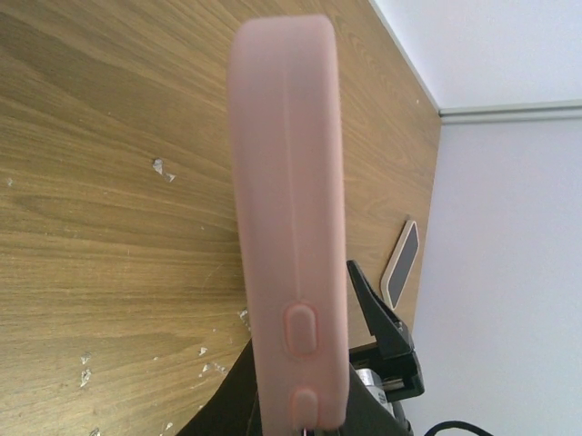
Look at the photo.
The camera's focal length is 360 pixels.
Work out which of the point at x=536, y=104 and the point at x=102, y=110 is closer to the camera. Use a full sentence.
Answer:
Out of the point at x=536, y=104 and the point at x=102, y=110, closest to the camera is the point at x=102, y=110.
Depth order question: does the point at x=98, y=337 come after the point at x=236, y=279 going away from the camera? (yes/no)
Answer:
No.
Please compute the straight-line distance between the point at x=70, y=52 and the point at x=396, y=219. Use a full sentence.
Answer:
Between the point at x=70, y=52 and the point at x=396, y=219, the distance is 500 mm.
